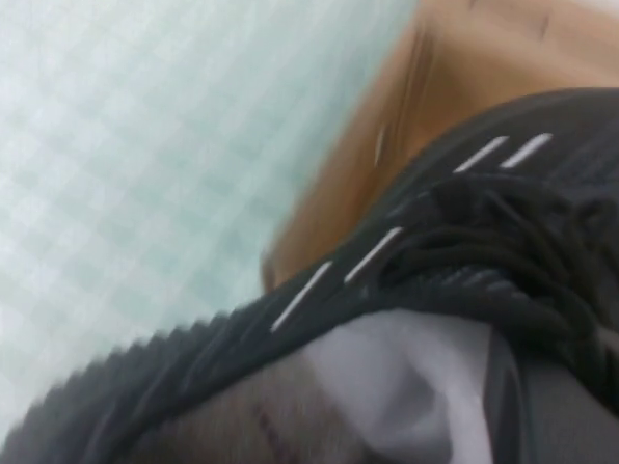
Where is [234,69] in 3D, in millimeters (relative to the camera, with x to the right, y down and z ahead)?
(-66, -142, 555)

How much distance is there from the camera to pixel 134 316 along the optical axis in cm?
47.2

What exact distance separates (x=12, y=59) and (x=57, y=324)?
0.865 ft

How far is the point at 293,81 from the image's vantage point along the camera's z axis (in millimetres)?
544

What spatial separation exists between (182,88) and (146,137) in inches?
2.16

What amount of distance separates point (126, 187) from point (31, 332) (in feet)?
0.439

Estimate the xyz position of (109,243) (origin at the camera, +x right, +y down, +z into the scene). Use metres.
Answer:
(-0.157, 0.009, 0.498)

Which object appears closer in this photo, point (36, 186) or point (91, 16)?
point (36, 186)

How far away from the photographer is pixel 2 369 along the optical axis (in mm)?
475

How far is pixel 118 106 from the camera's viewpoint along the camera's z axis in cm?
55.1

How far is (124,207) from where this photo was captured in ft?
1.672

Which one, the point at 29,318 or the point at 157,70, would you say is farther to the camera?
the point at 157,70

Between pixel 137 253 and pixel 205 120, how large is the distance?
0.128 meters

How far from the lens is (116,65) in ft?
1.865

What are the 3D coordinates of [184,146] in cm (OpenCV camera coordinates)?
(-10.4, -7.1, 52.8)

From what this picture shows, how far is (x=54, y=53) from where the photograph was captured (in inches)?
22.92

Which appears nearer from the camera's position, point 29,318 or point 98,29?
point 29,318

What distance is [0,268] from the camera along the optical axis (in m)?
0.506

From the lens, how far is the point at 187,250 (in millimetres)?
488

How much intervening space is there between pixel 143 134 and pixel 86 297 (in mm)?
146

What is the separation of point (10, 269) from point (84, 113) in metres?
0.147
